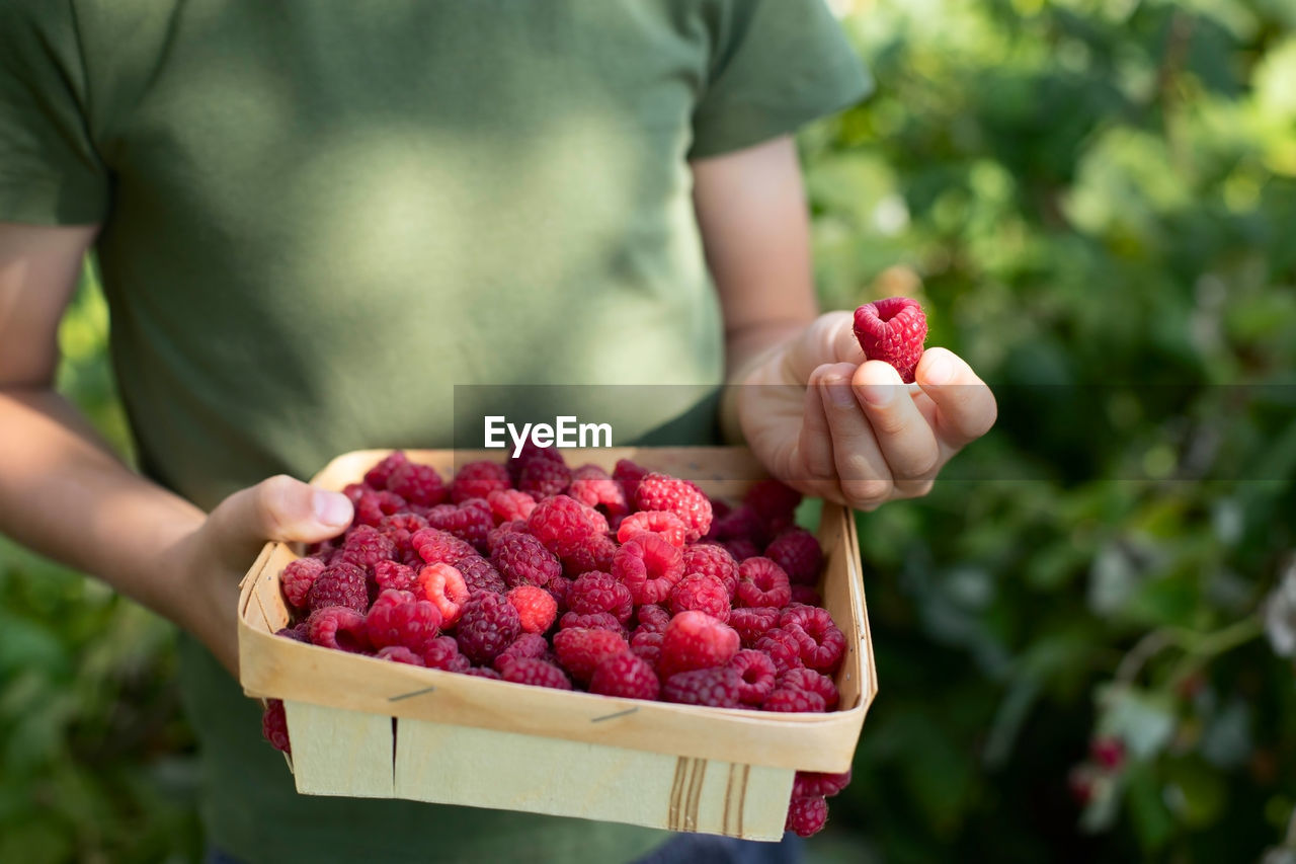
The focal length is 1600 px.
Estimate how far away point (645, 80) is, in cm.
58.1
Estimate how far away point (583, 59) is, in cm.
57.0
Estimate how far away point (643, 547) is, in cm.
50.9
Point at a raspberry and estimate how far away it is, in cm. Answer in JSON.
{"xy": [893, 333], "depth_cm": 45.5}
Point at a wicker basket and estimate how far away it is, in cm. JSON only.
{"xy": [545, 723], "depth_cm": 42.5}
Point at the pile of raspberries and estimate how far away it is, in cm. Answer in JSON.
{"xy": [579, 586], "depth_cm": 49.6}
